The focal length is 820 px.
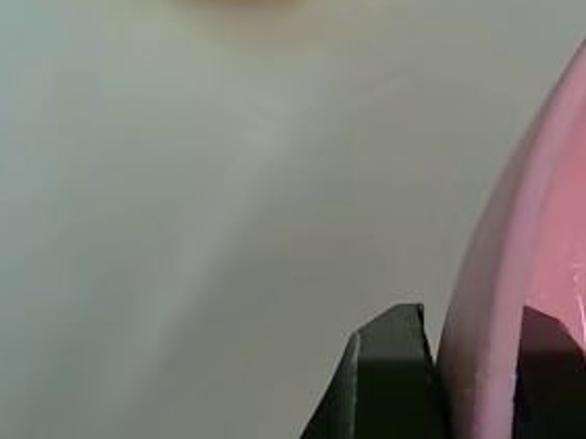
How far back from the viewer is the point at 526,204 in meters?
0.070

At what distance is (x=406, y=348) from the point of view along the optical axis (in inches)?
2.88

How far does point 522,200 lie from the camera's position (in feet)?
0.232

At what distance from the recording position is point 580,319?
124 millimetres

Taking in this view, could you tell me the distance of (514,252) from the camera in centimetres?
6.9

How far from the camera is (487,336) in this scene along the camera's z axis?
6.7cm

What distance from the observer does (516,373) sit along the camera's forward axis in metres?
0.068

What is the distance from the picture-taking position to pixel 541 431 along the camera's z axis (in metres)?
0.064

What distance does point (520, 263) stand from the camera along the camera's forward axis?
68mm
